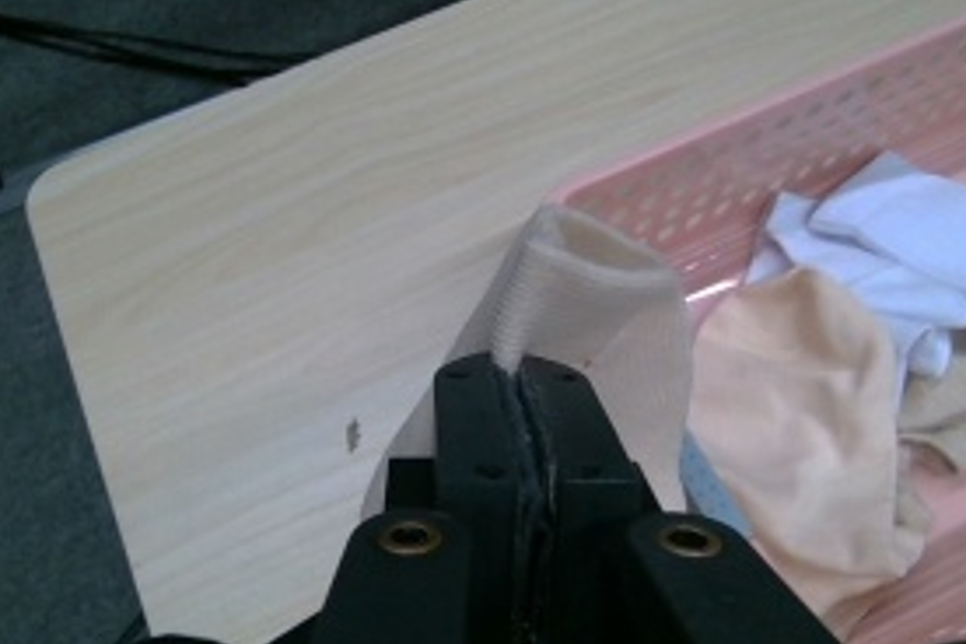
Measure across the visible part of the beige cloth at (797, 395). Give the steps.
Real span ≈ 13.4 cm
Edges: (738, 291), (900, 577)
Span in pixels = √((900 − 738)² + (577 − 291)²) = 329 px
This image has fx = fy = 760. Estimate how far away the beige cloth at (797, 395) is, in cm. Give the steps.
Depth = focal length × real span / span in pixels = 760 × 13.4 / 329 = 31.0 cm
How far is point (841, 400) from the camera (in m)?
0.301
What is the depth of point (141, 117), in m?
1.247
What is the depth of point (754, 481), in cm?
29.8
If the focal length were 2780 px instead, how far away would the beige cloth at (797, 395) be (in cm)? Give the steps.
Depth = focal length × real span / span in pixels = 2780 × 13.4 / 329 = 113.2 cm
